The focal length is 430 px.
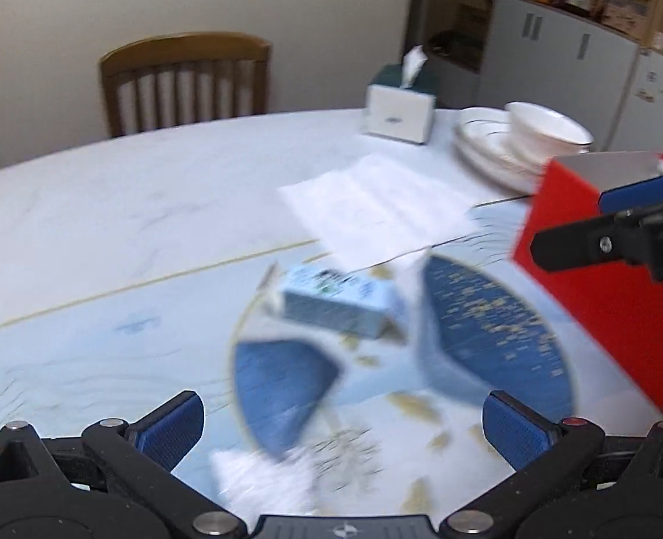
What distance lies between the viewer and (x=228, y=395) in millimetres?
255

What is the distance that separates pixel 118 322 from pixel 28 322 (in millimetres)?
82

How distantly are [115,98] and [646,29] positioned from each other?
2205 mm

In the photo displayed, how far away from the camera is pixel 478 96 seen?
253.9 centimetres

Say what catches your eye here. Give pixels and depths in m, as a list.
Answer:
- crumpled white scrap (262, 478): 0.194 m
- worktop (76, 228): 0.371 m

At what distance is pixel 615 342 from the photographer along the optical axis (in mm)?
297

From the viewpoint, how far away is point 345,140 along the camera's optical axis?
0.55 meters

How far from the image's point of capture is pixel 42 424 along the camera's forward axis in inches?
8.60

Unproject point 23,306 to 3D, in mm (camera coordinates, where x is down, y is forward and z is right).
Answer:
(26, 290, -252)

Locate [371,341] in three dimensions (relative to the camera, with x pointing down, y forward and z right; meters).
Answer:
(0.050, 0.300, 0.028)

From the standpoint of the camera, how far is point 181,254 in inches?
13.90

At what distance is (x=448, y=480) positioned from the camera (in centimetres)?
22.3

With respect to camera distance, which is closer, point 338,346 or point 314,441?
point 314,441

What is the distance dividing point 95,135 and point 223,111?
0.37m

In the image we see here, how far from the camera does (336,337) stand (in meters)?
0.30

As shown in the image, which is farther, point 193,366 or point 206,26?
point 206,26

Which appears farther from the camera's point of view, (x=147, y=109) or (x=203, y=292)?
(x=147, y=109)

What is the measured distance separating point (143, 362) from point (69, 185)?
288mm
